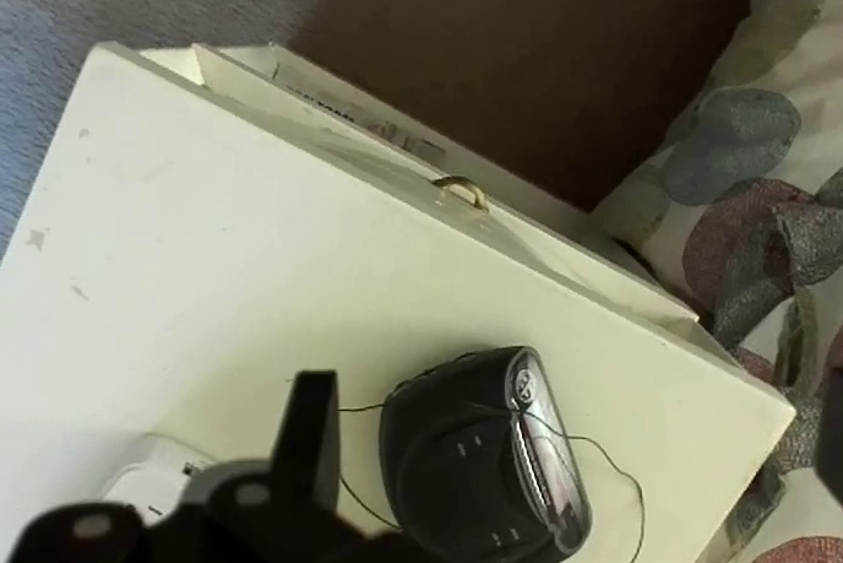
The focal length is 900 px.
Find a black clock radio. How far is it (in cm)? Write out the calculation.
Position in the image: (458, 480)
Opposite edges: (389, 503), (569, 439)
Span in pixels = sqrt((569 - 389)^2 + (503 - 439)^2) = 191 px
Actual span ≈ 10.9 cm
Depth = focal length * actual span / span in pixels = 900 * 10.9 / 191 = 51.4 cm
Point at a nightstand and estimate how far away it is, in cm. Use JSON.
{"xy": [178, 247], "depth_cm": 51.2}
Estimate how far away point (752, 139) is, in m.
0.860
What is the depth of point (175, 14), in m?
1.131
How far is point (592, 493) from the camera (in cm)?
55.4
